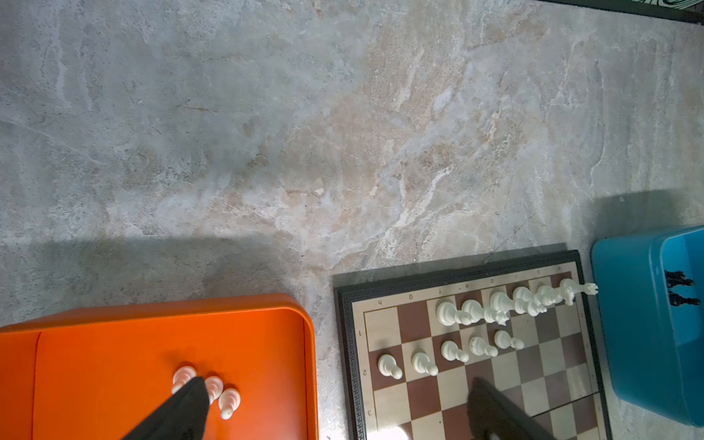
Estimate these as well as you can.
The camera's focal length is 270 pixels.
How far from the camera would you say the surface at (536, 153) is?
The camera is 343 millimeters from the surface at (536, 153).
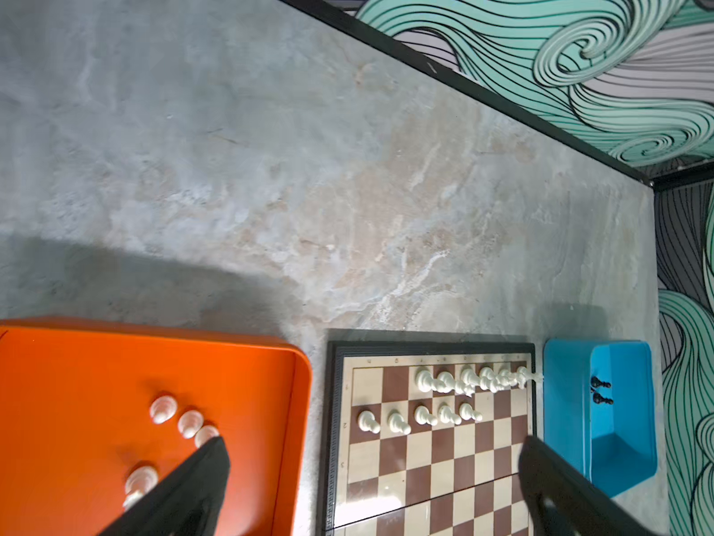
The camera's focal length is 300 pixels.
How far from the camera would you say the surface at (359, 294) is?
The camera is 305 millimeters from the surface at (359, 294).
